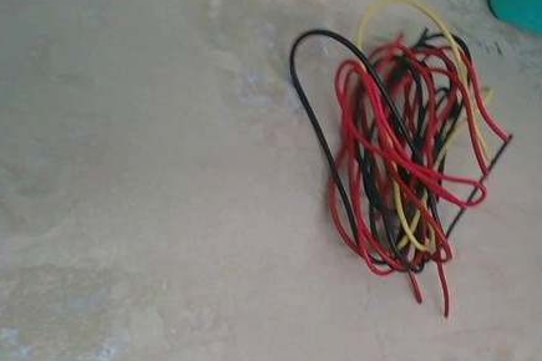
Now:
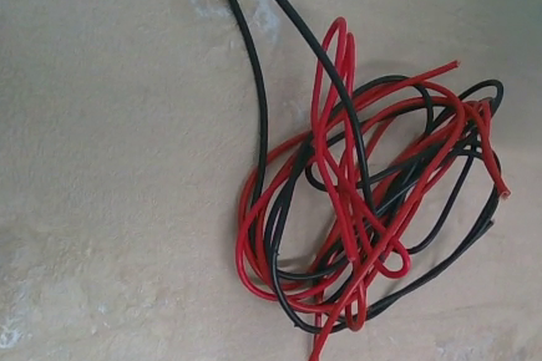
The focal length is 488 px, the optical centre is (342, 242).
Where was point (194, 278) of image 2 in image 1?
[242, 306]
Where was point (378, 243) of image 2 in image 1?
moved
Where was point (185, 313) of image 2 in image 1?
[235, 334]
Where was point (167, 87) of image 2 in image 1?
[220, 159]
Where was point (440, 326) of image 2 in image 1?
[443, 347]
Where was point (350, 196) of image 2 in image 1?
moved
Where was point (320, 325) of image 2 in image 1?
moved
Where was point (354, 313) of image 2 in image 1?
moved
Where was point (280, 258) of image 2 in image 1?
moved
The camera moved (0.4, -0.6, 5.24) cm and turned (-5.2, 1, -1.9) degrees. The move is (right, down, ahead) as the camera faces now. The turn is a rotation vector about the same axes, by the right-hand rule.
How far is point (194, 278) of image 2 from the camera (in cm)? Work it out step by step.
In image 1: (242, 306)
Lens distortion: small
Without the rotation = (242, 306) rotated by (5.2, -1, 1.9) degrees = (233, 258)
Parallax in x = 233 − 194 = 39 px
Pixels from centre = 233 − 342 = -109 px
Depth = (focal length × move right − pixels from centre × move ahead) ÷ parallax = (488 × 0.4 − (-109) × 5.24) ÷ 39 = (195.2 − (-571.16)) ÷ 39 = 766.36 ÷ 39 = 19.7 cm
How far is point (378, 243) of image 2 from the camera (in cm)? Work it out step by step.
In image 1: it moved, so can't triangulate
Depth ≈ 22.0 cm
